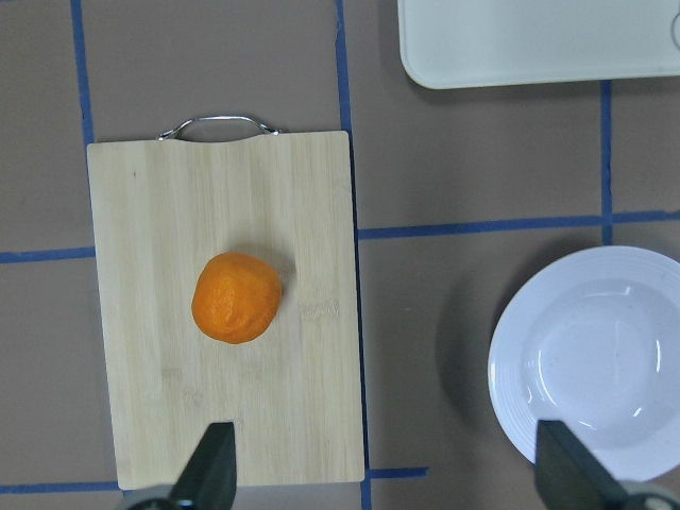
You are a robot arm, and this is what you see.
Q1. Edge to edge, how wide is the orange? Round it. Write numbers in words.
A1. seven centimetres

Q2. what depth is the orange at
Round it. Write numbers in words.
A2. thirty-nine centimetres

